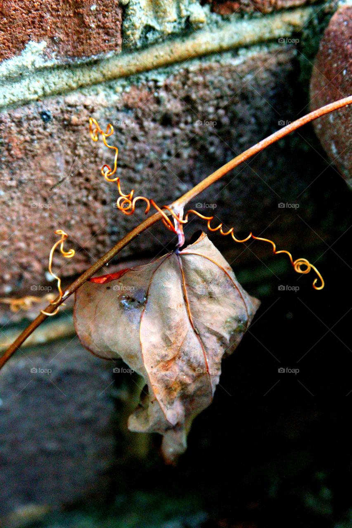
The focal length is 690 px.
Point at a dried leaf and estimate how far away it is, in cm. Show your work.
Location: (167, 333)
Endpoints: (166, 458), (174, 252)
Apparent size = sqrt((174 - 166)^2 + (458 - 252)^2) = 206 px
Actual size: about 5.6 cm
Depth = focal length * actual size / apparent size = 690 * 5.6 / 206 = 18.8 cm
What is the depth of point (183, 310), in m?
0.186
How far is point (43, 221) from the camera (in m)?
0.216
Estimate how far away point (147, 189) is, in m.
0.222
